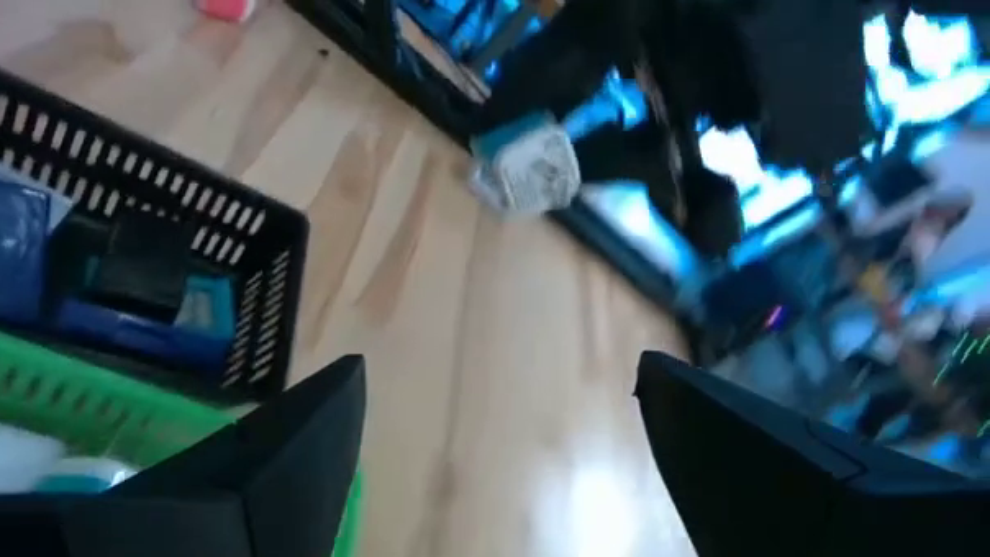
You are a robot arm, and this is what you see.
Vertical misalignment, gripper frame, to the green basket at (18, 385): how much and which way, in mm? A rough figure will do.
down 34 millimeters

If I wanted my jaws lined up with the green basket at (18, 385), how far would I slide sideways, in mm? A rough figure will do.
left 155 millimeters

80 millimeters forward along the gripper axis — would that still leave it short of the green basket at (18, 385)?
no

